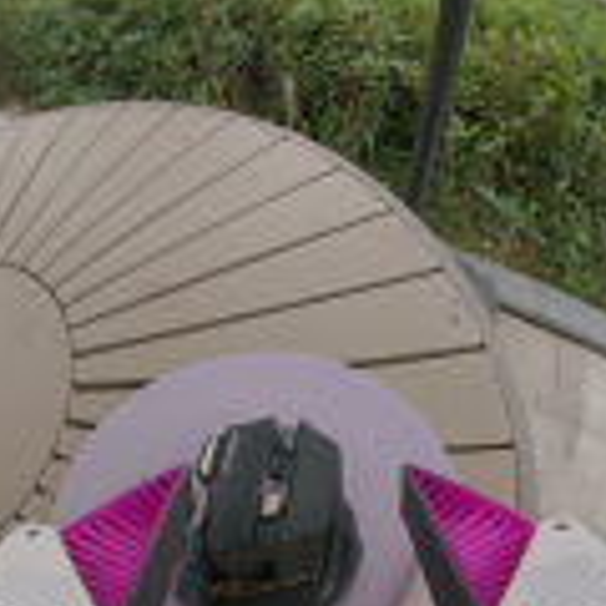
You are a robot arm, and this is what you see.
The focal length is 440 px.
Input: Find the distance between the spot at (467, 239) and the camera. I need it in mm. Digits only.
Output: 1501
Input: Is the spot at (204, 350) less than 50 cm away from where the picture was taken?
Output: yes
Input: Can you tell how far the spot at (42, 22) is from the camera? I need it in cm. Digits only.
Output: 162.2
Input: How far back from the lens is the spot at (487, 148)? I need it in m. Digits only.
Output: 1.308
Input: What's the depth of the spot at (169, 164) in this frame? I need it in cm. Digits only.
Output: 39.9
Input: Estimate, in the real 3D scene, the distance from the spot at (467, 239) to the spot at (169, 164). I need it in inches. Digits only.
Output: 51.9
